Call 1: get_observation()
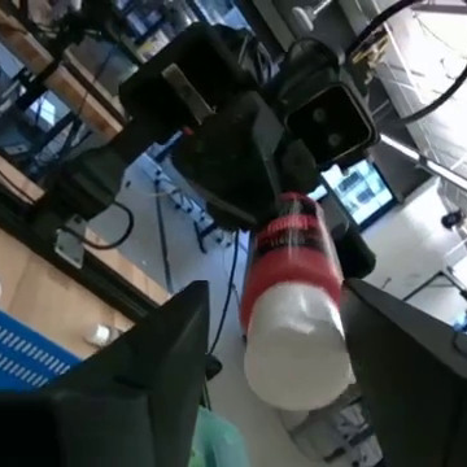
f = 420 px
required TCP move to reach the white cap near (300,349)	0.3 cm right; 0.8 cm down; 0.9 cm back.
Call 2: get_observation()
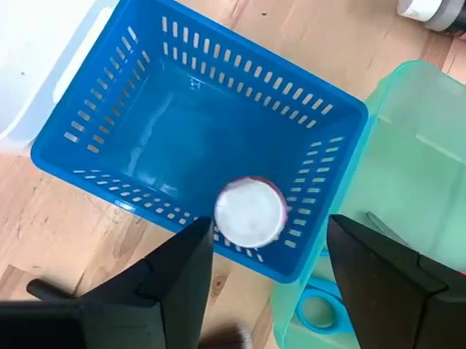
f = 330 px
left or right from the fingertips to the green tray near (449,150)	Right.
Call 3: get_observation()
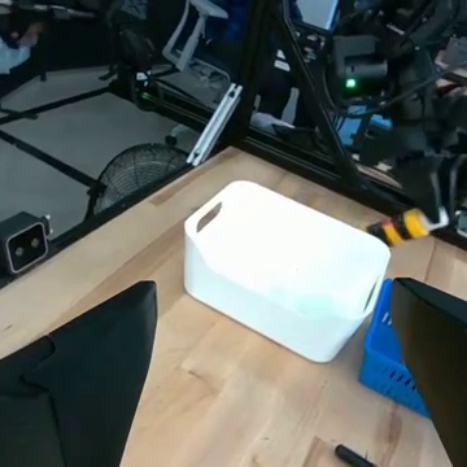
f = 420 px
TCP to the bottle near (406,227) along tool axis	36.2 cm.
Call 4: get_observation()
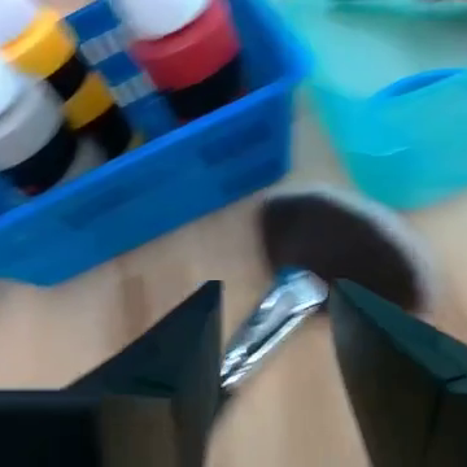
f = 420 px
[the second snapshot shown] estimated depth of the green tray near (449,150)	25.7 cm.
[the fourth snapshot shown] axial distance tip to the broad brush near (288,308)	3.7 cm.
